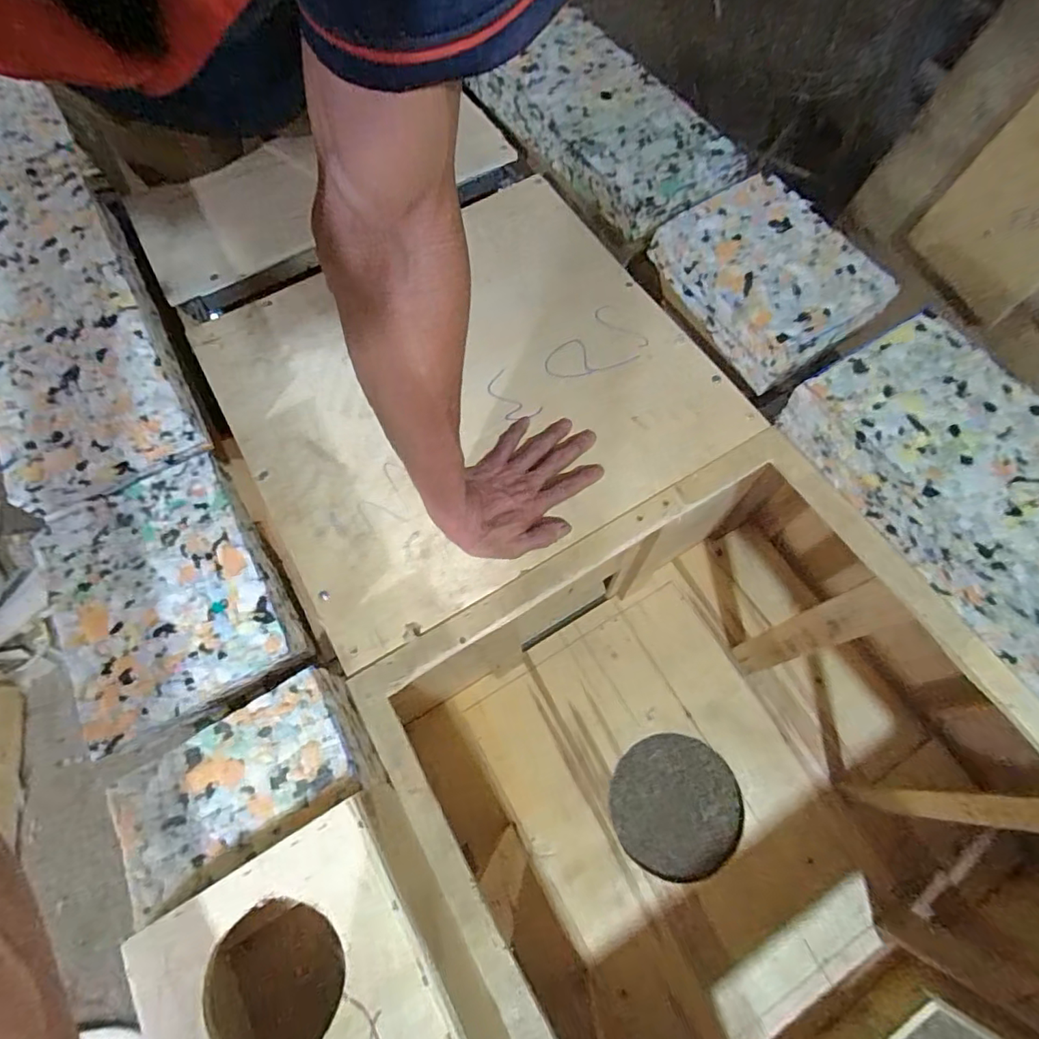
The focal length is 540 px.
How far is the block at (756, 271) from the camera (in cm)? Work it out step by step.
Edge pixels: (702, 201), (834, 345)
True size ≈ 22.1 cm
Size in the image = sqrt((834 - 702)^2 + (345 - 201)^2) = 195 px
Distance = focal length * true size / size in the image = 540 * 22.1 / 195 = 61.2 cm
